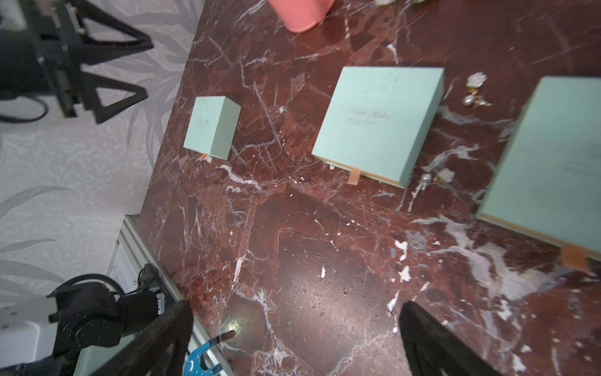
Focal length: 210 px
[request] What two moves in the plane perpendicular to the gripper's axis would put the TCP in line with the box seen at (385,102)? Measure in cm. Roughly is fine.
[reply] Right: 8 centimeters, up: 7 centimeters
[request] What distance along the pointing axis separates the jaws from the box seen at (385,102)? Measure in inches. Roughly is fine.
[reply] 6 inches
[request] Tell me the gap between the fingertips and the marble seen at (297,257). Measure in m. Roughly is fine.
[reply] 0.17 meters
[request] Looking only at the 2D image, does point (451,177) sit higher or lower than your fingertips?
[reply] Higher
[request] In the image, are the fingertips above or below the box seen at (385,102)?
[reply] Below
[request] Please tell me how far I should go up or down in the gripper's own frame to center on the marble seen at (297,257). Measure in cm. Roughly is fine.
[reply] Down: 10 centimeters
